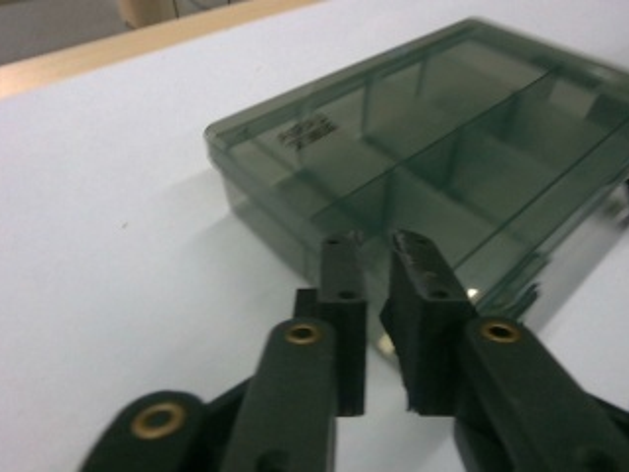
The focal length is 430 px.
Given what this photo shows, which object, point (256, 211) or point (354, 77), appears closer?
point (256, 211)

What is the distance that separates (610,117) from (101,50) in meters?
0.396

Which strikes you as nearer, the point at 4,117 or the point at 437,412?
the point at 437,412

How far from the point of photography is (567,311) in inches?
6.97

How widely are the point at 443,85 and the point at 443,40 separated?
30 millimetres

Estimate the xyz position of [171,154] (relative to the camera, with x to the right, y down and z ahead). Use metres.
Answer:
(-0.082, -0.047, 0.251)

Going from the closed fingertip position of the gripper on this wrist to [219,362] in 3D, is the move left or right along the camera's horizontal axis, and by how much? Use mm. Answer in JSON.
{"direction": "left", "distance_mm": 53}

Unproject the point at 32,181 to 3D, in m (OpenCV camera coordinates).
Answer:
(-0.149, -0.029, 0.234)

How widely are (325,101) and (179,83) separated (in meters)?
0.133

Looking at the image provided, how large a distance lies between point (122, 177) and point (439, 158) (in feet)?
0.550

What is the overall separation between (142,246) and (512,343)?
17.8cm

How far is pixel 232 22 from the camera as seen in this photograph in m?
0.420

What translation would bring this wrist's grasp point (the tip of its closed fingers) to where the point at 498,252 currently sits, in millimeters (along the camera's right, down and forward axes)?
(46, -2, 30)

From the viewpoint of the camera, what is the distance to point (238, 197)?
204mm

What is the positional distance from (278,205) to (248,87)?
0.165 metres

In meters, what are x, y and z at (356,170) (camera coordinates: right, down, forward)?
(0.019, -0.029, 0.185)

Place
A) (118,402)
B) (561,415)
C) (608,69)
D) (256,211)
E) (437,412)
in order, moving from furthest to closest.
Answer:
1. (608,69)
2. (256,211)
3. (118,402)
4. (437,412)
5. (561,415)

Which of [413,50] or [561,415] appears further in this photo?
[413,50]

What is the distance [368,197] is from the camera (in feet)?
0.591

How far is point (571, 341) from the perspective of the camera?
16.8 centimetres

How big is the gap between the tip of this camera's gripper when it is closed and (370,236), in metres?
0.084

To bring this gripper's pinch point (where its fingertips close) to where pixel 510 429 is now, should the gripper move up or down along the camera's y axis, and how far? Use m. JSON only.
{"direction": "down", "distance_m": 0.017}

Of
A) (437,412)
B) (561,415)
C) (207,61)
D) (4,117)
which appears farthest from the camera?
(207,61)

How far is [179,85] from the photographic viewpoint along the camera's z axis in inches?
11.89

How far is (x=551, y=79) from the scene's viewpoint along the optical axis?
0.234 meters

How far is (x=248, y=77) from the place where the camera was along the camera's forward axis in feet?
1.016

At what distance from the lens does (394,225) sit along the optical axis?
0.632 ft
